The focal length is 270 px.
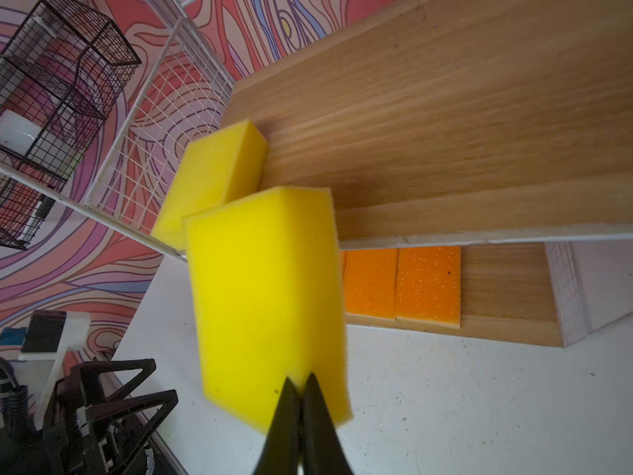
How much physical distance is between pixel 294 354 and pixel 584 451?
0.33m

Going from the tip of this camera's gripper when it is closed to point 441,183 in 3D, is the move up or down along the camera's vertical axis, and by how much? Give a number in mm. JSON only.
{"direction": "up", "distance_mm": 75}

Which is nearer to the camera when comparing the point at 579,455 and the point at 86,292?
the point at 579,455

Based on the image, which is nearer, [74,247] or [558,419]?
[558,419]

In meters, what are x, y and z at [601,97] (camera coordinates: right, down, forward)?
(0.114, -0.053, 0.116)

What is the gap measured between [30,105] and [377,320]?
66.7 cm

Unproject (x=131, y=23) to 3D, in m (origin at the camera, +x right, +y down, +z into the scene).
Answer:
(-0.401, -0.433, 0.544)

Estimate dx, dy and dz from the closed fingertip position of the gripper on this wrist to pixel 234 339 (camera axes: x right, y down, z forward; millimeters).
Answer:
(-25, -11, 11)

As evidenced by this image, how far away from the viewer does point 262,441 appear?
368 mm

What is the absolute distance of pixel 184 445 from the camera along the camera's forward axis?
414 mm

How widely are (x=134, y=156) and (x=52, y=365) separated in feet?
1.66

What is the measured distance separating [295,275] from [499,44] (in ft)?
0.53

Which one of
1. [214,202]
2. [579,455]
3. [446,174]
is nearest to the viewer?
[446,174]

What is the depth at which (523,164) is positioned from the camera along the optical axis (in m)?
0.12

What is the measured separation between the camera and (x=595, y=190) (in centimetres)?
10.5

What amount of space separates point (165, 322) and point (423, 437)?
503 millimetres

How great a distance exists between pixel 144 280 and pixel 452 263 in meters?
0.70

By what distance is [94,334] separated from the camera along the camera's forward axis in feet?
1.95

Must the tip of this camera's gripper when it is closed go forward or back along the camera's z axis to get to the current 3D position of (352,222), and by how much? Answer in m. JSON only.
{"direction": "forward", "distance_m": 0.053}

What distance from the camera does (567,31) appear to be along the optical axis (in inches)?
5.28

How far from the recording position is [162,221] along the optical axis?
0.19 meters

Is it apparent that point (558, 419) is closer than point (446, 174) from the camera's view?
No

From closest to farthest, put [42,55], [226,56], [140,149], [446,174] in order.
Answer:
[446,174] → [42,55] → [140,149] → [226,56]

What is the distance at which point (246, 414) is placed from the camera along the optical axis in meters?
0.10

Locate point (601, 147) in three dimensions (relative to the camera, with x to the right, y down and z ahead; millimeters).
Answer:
(107, -32, 109)

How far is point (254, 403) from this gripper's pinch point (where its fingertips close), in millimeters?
19

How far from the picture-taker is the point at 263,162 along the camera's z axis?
203 millimetres
